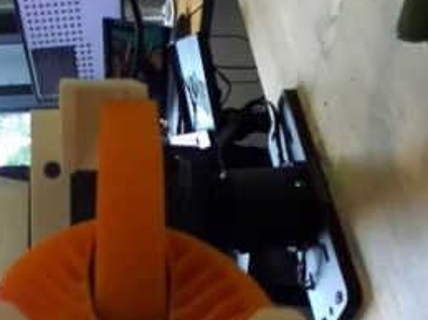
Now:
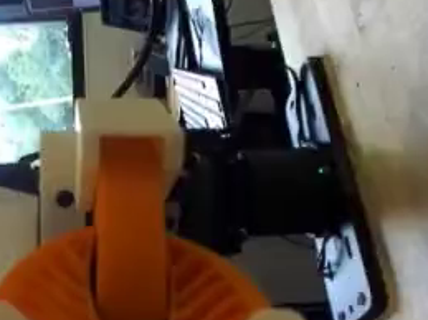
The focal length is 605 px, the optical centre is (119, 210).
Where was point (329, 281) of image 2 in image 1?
[311, 292]
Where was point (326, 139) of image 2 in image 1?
[302, 158]
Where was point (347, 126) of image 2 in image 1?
[319, 143]
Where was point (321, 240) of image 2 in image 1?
[301, 253]
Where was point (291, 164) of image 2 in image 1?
[271, 179]
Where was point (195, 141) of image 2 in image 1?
[179, 155]
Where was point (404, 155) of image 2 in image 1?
[366, 156]
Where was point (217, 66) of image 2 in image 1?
[209, 125]
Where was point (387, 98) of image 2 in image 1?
[349, 108]
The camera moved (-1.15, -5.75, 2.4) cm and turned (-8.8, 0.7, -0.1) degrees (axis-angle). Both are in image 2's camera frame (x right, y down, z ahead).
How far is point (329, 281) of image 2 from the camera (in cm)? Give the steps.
Same point in image 1: (311, 292)
Lens distortion: small
Without the rotation = (311, 292) rotated by (8.8, -0.7, 0.1) degrees = (301, 199)
Parallax in y = 199 - 281 = -82 px
Pixels from centre = 199 - 210 = -11 px
Depth = (focal length * move down - pixels from centre * move ahead) / parallax = (605 * (-5.75) - (-11) * 2.4) / (-82) = (-3478.75 - (-26.4)) / (-82) = -3452.35 / (-82) = 42.1 cm
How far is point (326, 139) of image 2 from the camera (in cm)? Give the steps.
Same point in image 1: (302, 158)
Lens distortion: small
Without the rotation = (302, 158) rotated by (8.8, -0.7, 0.1) degrees = (299, 63)
Parallax in y = 63 - 139 = -76 px
Pixels from centre = 63 - 210 = -147 px
Depth = (focal length * move down - pixels from centre * move ahead) / parallax = (605 * (-5.75) - (-147) * 2.4) / (-76) = (-3478.75 - (-352.8)) / (-76) = -3125.95 / (-76) = 41.1 cm
